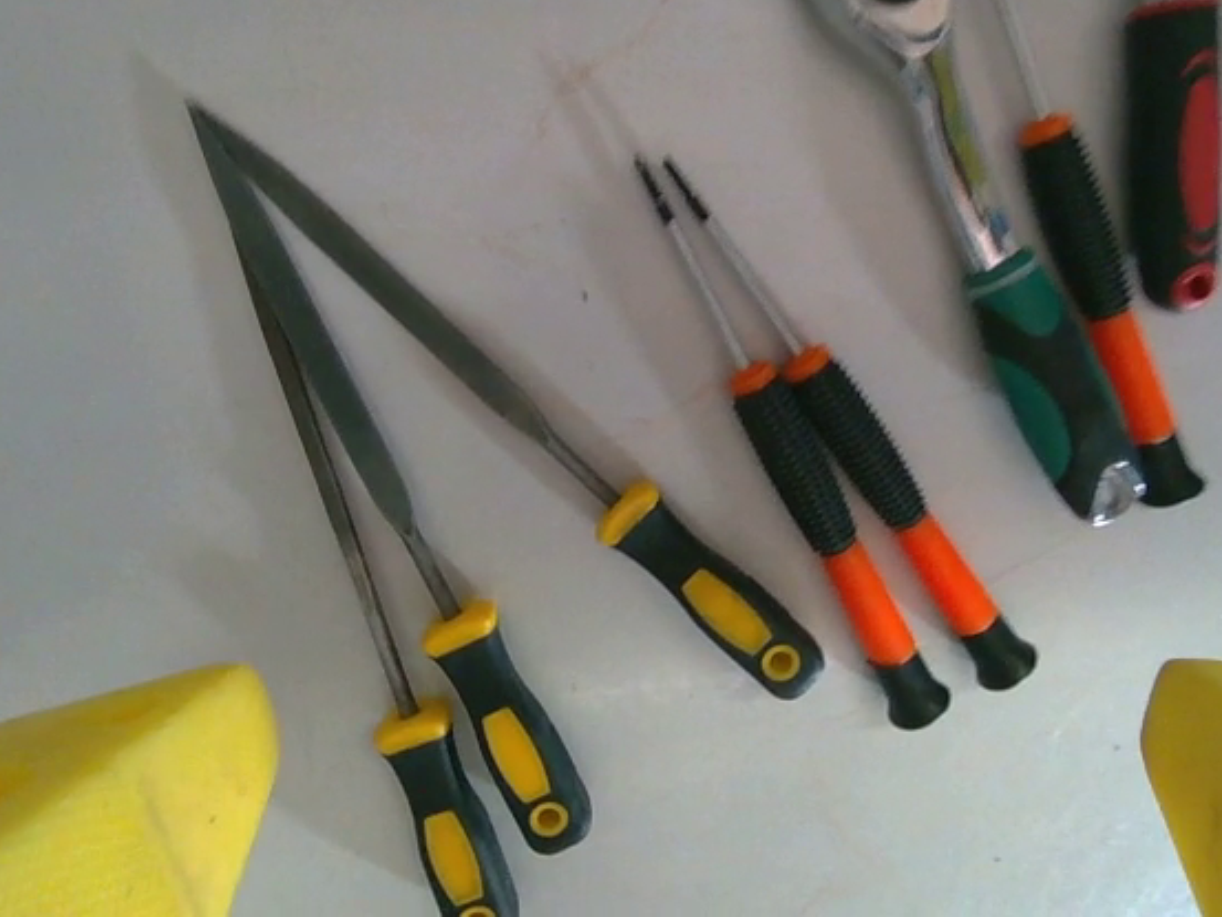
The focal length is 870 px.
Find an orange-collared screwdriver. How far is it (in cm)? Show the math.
Position in the image: (787, 447)
Endpoints: (640, 157), (927, 722)
Size in pixels = √((927 - 640)² + (722 - 157)²) = 634 px
Real size ≈ 14.6 cm
Distance = focal length · real size / size in pixels = 870 · 14.6 / 634 = 20.0 cm
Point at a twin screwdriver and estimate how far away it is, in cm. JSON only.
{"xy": [803, 407], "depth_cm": 18.9}
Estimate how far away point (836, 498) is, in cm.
19.3
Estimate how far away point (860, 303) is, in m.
0.195
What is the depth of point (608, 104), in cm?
17.8
